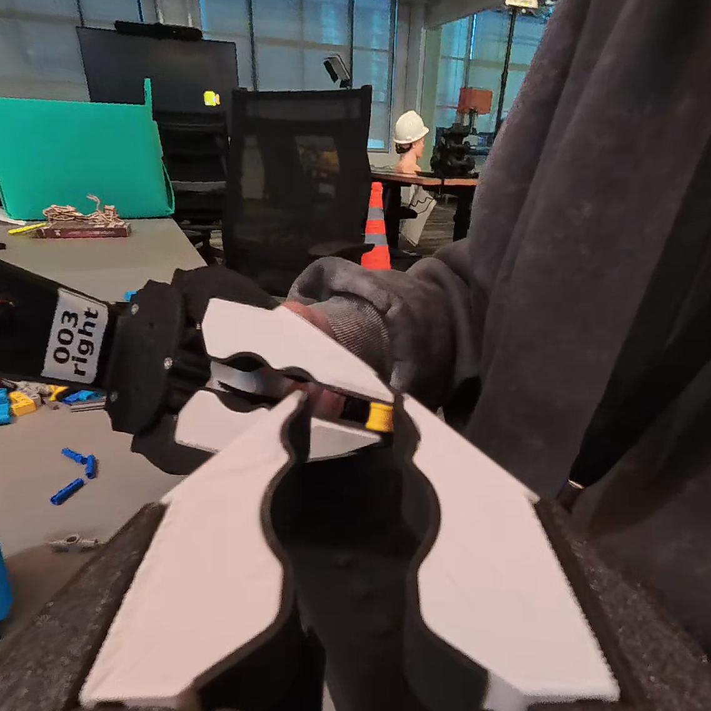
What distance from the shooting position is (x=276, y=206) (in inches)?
61.92

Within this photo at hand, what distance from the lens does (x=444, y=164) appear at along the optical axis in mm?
3618

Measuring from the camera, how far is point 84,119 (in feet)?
4.47

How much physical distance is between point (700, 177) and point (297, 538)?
8.87 inches

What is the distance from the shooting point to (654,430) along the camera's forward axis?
0.691 feet

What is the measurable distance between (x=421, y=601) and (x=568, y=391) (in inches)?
8.59

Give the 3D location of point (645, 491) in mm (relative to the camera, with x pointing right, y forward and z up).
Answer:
(126, 208, -60)

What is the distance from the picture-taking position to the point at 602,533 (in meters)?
0.22

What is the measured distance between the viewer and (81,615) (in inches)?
2.63

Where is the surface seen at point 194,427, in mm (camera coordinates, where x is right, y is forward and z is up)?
(-69, 216, -33)

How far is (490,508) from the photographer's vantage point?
8.8 centimetres

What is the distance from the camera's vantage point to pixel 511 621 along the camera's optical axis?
0.07 m

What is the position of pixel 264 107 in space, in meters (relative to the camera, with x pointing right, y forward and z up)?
(-0.251, 1.573, 0.664)

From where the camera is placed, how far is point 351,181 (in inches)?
57.96
